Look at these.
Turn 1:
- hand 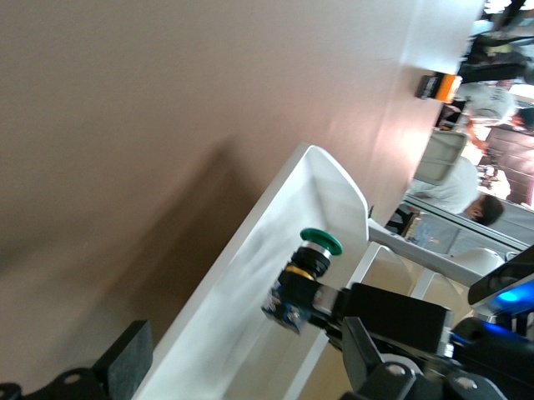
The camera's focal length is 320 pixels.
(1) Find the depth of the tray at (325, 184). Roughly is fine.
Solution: 34 cm
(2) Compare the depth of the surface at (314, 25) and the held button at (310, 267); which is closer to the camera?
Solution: the held button at (310, 267)
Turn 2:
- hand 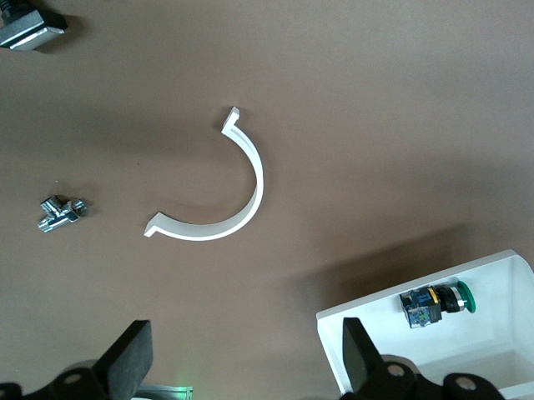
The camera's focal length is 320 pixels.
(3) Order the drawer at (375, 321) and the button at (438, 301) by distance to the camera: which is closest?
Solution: the button
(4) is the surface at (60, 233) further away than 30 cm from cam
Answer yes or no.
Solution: yes
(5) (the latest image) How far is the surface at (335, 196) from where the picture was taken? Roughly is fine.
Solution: 41 cm
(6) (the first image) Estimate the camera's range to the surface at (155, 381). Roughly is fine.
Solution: 23 cm
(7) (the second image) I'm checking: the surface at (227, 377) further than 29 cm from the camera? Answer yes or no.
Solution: yes
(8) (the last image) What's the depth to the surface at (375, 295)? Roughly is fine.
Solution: 39 cm
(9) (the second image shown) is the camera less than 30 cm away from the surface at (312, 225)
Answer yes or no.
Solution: no
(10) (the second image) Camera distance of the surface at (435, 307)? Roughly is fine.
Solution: 38 cm
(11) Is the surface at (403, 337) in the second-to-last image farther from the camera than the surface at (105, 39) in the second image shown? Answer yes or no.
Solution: no
